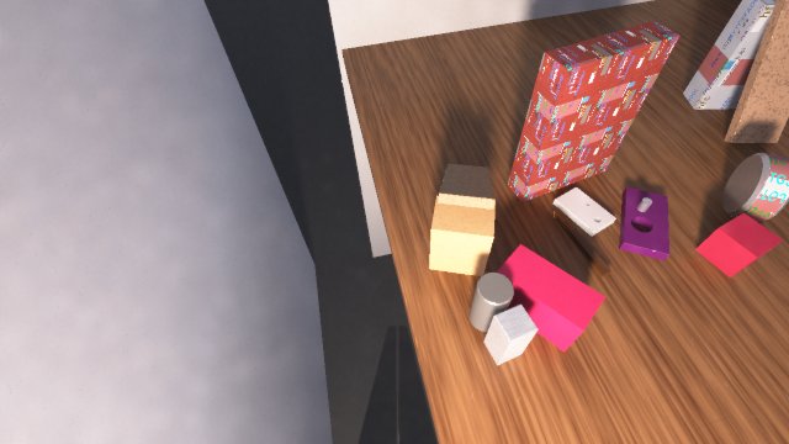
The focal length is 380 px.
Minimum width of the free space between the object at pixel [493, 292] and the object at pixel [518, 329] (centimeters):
0.6
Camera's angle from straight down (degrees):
37
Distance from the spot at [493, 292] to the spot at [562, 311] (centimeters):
7.0
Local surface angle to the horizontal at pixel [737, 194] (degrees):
90
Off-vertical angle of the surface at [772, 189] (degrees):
42
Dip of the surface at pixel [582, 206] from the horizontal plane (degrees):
1
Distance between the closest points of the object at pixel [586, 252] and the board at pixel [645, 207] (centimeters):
3.7
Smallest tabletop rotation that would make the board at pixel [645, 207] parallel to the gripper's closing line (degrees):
68
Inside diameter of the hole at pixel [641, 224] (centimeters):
2.6
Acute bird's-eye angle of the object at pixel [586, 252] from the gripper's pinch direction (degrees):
70
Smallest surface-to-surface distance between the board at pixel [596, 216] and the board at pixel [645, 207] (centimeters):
0.9
